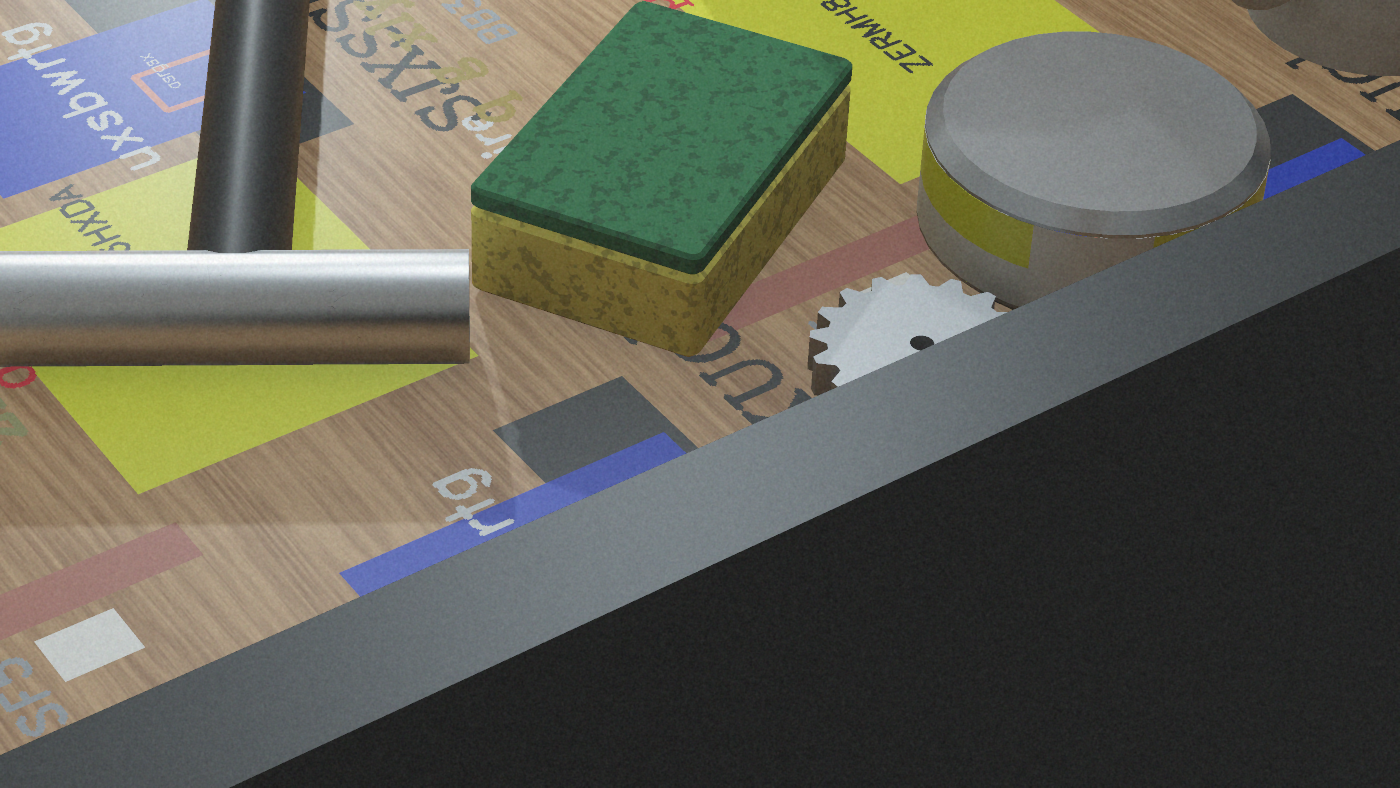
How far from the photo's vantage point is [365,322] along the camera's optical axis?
2.414 feet

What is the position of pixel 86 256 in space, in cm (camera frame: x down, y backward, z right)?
(-3.2, -73.8, -14.2)

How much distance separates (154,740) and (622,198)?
1.244ft

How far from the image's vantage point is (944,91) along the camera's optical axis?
0.788 meters

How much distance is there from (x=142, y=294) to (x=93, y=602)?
0.081 m

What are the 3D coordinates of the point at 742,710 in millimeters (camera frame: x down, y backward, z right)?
(44, -439, 6)

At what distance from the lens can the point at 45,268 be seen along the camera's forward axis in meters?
0.734

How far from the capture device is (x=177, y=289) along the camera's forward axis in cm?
73.3

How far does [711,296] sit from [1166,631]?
272mm

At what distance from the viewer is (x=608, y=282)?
0.753 m

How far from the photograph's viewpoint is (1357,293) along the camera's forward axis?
18.72 inches

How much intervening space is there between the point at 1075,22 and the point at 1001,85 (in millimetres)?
96

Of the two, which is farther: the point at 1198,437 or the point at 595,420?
the point at 595,420

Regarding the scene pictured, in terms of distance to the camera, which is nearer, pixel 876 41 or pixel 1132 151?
pixel 1132 151

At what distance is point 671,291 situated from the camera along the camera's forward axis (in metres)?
0.746

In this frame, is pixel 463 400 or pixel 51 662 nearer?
pixel 51 662

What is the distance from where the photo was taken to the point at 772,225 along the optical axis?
2.560ft
